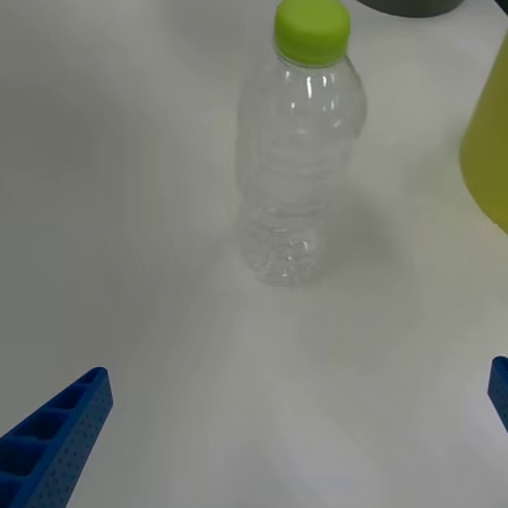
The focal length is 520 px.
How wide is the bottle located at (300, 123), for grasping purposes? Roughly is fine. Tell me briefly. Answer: To fit around the bottle located at (300, 123), the fingers should spread 6 centimeters.
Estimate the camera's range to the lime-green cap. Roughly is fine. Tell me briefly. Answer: In camera coordinates, the lime-green cap has a depth of 20 centimeters.
